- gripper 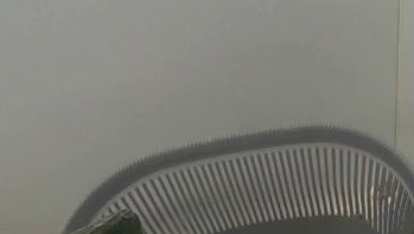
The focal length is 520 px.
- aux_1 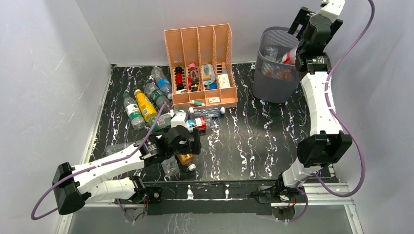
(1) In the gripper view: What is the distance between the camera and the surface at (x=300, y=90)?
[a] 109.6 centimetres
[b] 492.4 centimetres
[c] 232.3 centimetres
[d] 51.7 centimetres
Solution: d
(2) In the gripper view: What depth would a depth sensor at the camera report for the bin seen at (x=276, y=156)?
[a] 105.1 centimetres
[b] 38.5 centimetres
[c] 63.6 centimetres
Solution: b
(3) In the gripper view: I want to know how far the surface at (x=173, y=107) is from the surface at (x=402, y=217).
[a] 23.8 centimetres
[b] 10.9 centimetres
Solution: a
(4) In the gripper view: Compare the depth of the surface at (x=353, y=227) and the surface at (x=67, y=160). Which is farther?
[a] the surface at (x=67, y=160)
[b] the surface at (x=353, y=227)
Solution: a
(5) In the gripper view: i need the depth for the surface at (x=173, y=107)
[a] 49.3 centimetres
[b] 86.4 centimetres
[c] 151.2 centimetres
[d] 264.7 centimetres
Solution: a
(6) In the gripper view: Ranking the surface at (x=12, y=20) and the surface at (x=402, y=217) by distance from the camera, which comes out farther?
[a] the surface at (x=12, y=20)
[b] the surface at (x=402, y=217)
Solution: a
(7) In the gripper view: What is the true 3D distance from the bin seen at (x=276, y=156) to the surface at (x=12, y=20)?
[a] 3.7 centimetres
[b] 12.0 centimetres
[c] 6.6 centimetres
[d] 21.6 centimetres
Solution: d
